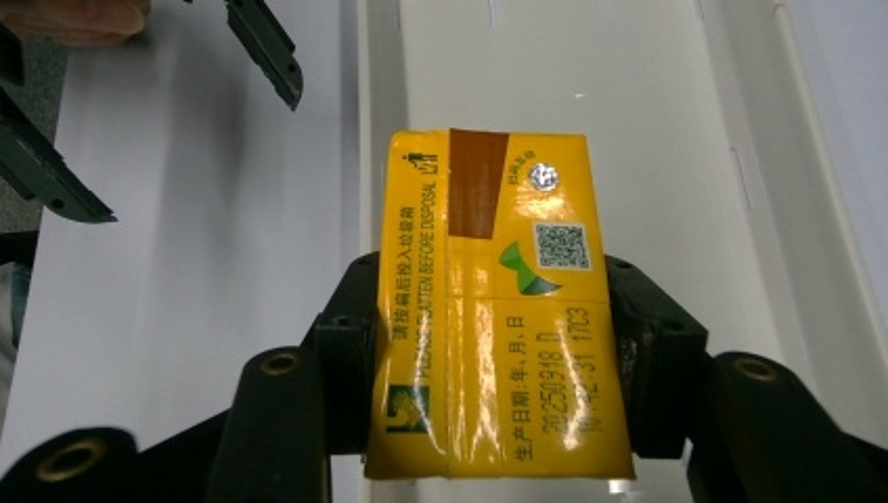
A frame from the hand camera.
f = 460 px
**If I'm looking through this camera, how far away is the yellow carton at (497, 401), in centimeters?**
Roughly 7.6 cm.

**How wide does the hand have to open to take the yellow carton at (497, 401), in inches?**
Roughly 1.6 in.

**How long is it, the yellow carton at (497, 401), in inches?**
Roughly 2.5 in.

